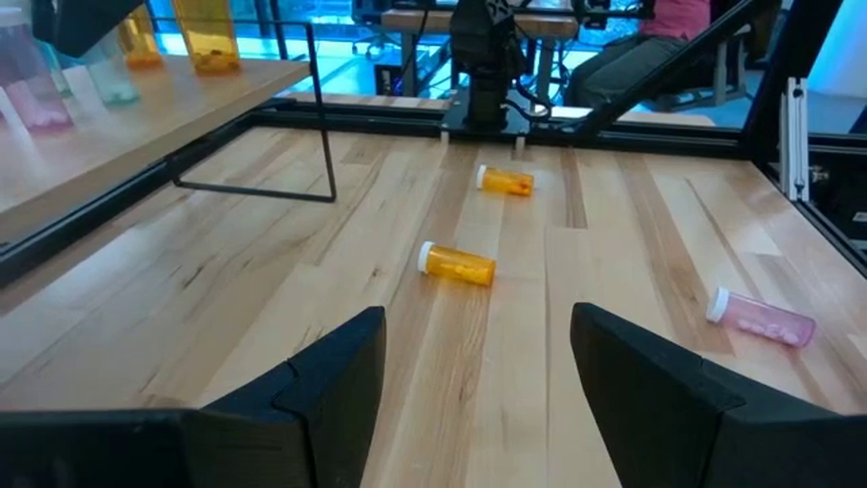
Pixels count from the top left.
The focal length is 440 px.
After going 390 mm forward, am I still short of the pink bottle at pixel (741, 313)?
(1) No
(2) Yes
(1) No
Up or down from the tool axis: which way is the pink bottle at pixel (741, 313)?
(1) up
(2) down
(2) down
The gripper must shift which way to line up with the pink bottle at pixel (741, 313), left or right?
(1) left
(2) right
(2) right
